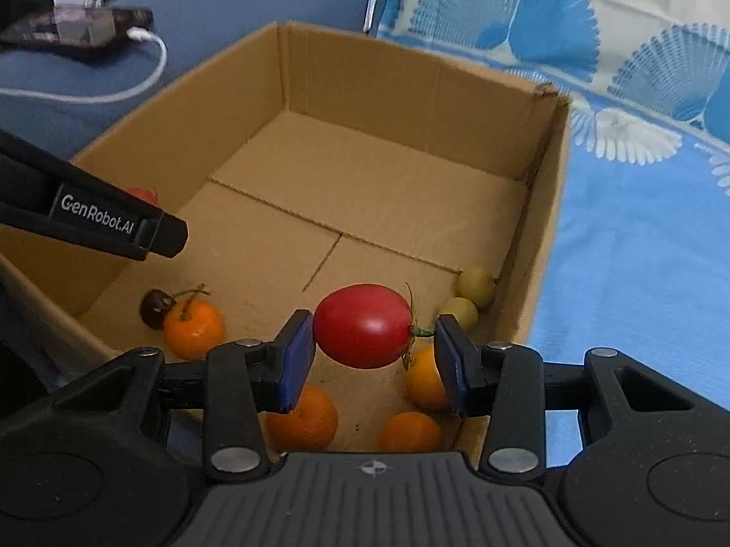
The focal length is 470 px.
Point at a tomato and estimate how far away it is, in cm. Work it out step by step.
Pixel: (364, 326)
Opposite edges: (363, 284), (363, 368)
Apparent size = 368 - 284 = 84 px
Real size ≈ 2.6 cm
Distance = focal length × real size / apparent size = 470 × 2.6 / 84 = 14.5 cm
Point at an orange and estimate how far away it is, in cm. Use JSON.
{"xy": [409, 431], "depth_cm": 22.4}
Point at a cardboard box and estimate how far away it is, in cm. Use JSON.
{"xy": [318, 162], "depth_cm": 43.4}
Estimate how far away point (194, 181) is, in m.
0.387
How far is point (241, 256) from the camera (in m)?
0.353
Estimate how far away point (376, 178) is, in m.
0.424
